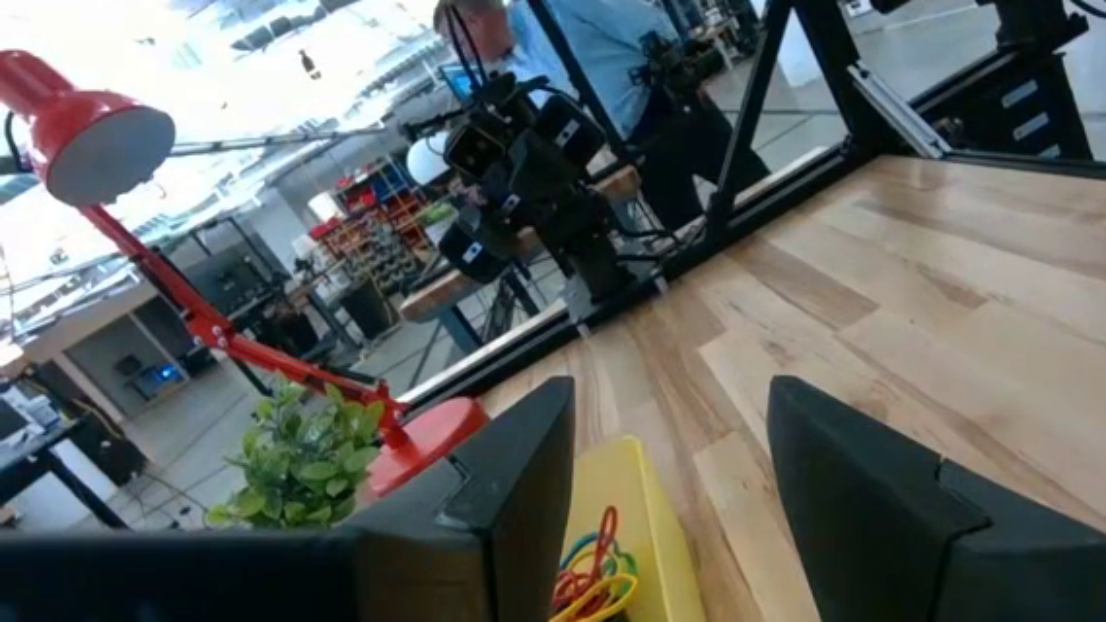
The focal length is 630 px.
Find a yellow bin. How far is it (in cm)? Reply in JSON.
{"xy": [615, 477], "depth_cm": 37.4}
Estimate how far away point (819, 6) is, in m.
0.70
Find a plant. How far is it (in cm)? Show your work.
Pixel: (308, 451)
Endpoints: (242, 443), (357, 487)
Size in the image = sqrt((357 - 242)**2 + (487 - 443)**2) = 123 px
Physical size ~ 9.1 cm
Depth = focal length * physical size / size in the image = 630 * 9.1 / 123 = 46.6 cm
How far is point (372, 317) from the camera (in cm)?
439.5
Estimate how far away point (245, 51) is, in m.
4.12
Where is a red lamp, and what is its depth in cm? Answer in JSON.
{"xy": [102, 137], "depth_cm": 58.1}
